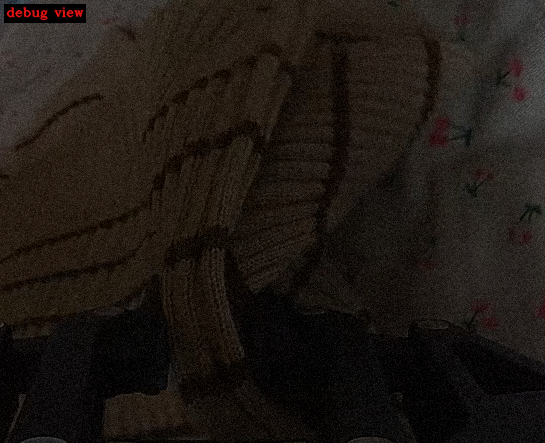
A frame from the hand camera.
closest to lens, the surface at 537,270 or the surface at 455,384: The surface at 455,384.
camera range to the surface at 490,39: 183 mm.
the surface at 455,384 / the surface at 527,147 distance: 115 mm.
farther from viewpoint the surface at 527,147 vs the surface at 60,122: The surface at 60,122.
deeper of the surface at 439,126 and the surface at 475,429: The surface at 439,126.
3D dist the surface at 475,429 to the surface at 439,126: 138 mm.
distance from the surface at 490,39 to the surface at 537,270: 84 mm.
